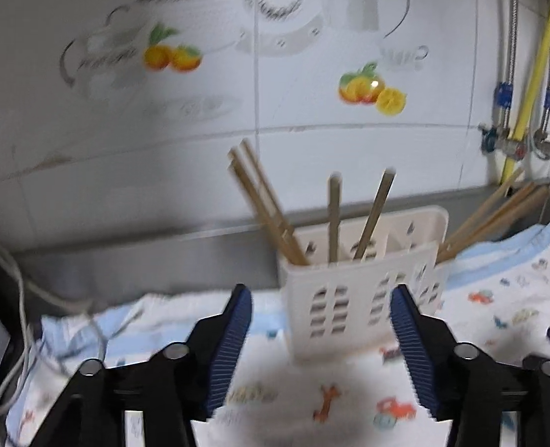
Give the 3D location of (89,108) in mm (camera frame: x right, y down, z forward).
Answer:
(-216, -125, 287)

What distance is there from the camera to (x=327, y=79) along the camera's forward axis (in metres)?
0.330

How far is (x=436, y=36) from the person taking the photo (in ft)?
1.051

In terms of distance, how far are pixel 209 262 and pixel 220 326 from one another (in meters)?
0.289

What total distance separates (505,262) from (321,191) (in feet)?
1.183

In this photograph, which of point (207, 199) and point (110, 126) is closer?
point (110, 126)

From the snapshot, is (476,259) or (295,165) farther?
(476,259)

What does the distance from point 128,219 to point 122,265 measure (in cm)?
5.8

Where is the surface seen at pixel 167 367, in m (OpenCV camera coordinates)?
(-0.031, 0.039, 0.074)

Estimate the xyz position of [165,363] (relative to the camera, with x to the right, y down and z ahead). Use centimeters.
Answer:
(-3.2, 3.9, 7.6)

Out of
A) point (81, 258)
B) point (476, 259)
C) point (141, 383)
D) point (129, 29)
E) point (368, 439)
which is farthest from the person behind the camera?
point (476, 259)

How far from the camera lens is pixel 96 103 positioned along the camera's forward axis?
0.287 meters

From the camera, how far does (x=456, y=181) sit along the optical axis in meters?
0.441

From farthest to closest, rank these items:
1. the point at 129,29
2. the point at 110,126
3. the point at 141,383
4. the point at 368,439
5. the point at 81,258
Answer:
the point at 81,258, the point at 110,126, the point at 129,29, the point at 368,439, the point at 141,383

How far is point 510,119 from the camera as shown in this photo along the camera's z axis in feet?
1.332

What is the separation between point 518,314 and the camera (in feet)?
1.056

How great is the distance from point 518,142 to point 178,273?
0.523m

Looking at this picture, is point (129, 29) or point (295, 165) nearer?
point (129, 29)

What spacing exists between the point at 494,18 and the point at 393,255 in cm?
43.0

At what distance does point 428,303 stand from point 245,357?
223mm

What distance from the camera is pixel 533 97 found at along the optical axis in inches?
13.77

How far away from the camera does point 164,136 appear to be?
324 millimetres

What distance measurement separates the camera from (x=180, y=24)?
0.268 metres
